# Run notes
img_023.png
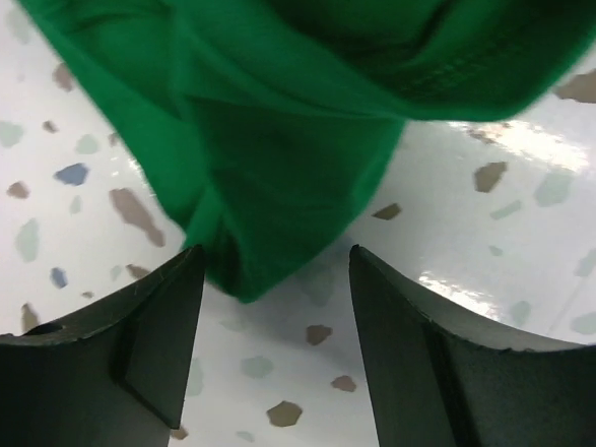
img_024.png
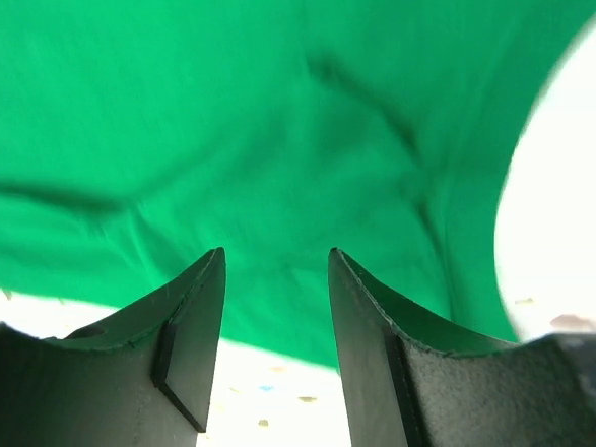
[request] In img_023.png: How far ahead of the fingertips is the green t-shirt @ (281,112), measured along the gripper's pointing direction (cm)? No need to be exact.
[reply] Around 3 centimeters forward.
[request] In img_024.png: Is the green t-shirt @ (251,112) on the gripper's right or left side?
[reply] Looks like left.
